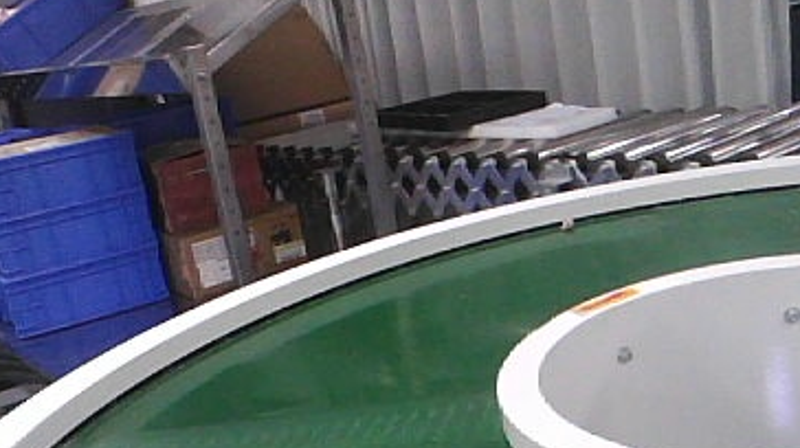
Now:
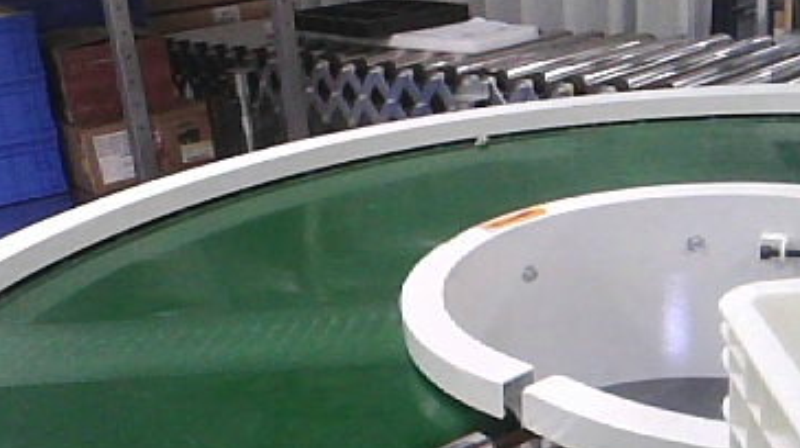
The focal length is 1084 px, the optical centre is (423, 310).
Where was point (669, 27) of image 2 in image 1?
[749, 98]
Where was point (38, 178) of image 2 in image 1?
[141, 287]
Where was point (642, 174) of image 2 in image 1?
[733, 248]
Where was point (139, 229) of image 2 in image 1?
[239, 332]
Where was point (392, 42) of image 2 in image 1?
[473, 133]
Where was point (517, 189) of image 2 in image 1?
[607, 271]
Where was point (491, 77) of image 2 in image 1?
[572, 161]
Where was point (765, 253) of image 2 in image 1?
out of view
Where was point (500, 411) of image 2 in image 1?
out of view
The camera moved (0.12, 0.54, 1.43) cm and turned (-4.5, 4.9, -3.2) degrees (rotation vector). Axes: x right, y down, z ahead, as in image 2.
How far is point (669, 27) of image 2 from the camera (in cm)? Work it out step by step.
In image 1: (749, 98)
Lens distortion: small
Corrected for the turn = (749, 98) rotated by (4.5, -4.9, 3.2) degrees = (669, 30)
Parallax in y = 30 - 27 = 3 px, too small to triangulate
Depth ≈ 280.3 cm
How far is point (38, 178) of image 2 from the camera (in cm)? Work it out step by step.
In image 1: (141, 287)
Lens distortion: small
Corrected for the turn = (141, 287) rotated by (4.5, -4.9, 3.2) degrees = (42, 181)
Parallax in x = 42 - 38 = 4 px, too small to triangulate
Depth ≈ 297.5 cm
